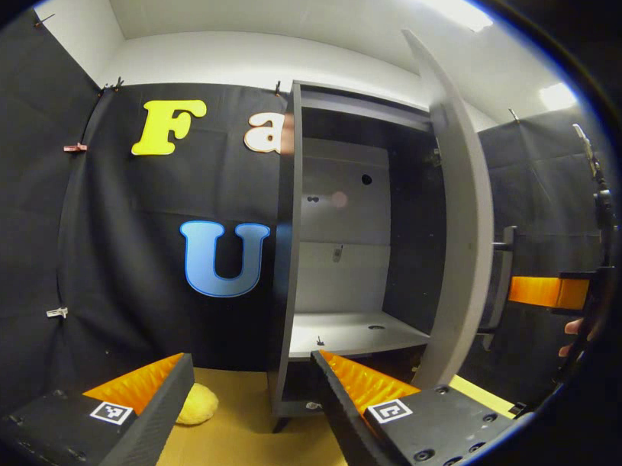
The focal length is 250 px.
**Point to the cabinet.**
(343, 329)

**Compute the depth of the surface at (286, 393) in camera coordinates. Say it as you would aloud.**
forty-eight centimetres

